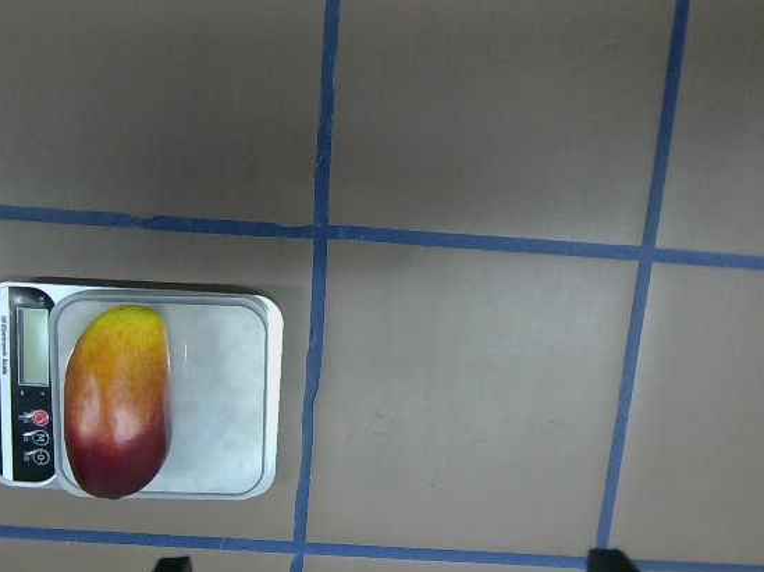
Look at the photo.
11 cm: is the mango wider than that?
No
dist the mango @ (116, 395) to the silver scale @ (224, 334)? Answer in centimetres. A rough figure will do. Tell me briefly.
The Euclidean distance from the mango @ (116, 395) to the silver scale @ (224, 334) measures 8 cm.
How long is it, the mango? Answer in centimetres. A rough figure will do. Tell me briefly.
Judging from the image, the mango is about 12 cm long.
